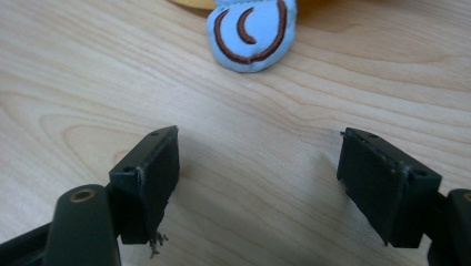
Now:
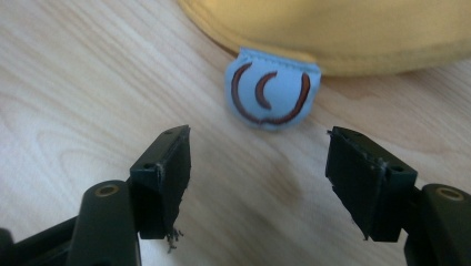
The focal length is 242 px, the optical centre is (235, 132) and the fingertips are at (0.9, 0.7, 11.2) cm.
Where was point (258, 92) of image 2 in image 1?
[240, 30]
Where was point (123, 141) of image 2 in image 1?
[122, 109]
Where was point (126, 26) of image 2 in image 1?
[110, 17]
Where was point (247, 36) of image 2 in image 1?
out of view
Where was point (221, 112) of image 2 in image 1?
[212, 67]
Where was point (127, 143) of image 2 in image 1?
[126, 110]
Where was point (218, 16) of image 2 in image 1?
out of view
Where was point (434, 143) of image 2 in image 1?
[432, 52]
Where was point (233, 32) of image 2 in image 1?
out of view
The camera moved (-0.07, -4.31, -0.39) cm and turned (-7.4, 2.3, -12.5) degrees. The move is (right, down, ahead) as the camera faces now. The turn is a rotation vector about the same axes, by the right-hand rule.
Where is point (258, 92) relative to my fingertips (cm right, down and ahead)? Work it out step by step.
Same point in image 1: (240, 30)
Lens distortion: small
With the camera's turn undone = (240, 30) rotated by (7.4, -2.3, 12.5) degrees = (257, -6)
Shift in y = -6 - 92 = -98 px
Pixels from centre = -6 - 132 = -138 px
Depth = (focal length * move down - pixels from centre * move ahead) / shift = (242 * (-4.31) - (-138) * (-0.39)) / (-98) = (-1043.02 - 53.82) / (-98) = -1096.84 / (-98) = 11.2 cm
Right of the camera = (x - centre x) * depth / focal length = (258 - 235) * 11.2 / 242 = 1.1 cm
Down from the camera = (y - centre y) * depth / focal length = (92 - 132) * 11.2 / 242 = -1.9 cm
From the fingertips = (right, down, depth) - fingertips = (1.1, -1.9, 11.2) - (0.9, 0.7, 11.2) = (0.2, -2.6, 0.0) cm
Between the fingers? no
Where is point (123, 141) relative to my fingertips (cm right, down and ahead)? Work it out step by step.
Same point in image 1: (122, 109)
Lens distortion: small
With the camera's turn undone = (122, 109) rotated by (7.4, -2.3, 12.5) degrees = (118, 50)
Shift in y = 50 - 141 = -91 px
Pixels from centre = 50 - 132 = -82 px
Depth = (focal length * move down - pixels from centre * move ahead) / shift = (242 * (-4.31) - (-82) * (-0.39)) / (-91) = (-1043.02 - 31.98) / (-91) = -1075 / (-91) = 11.8 cm
Right of the camera = (x - centre x) * depth / focal length = (123 - 235) * 11.8 / 242 = -5.5 cm
Down from the camera = (y - centre y) * depth / focal length = (141 - 132) * 11.8 / 242 = 0.4 cm
From the fingertips = (right, down, depth) - fingertips = (-5.5, 0.4, 11.8) - (0.9, 0.7, 11.2) = (-6.4, -0.3, 0.6) cm
Between the fingers? no
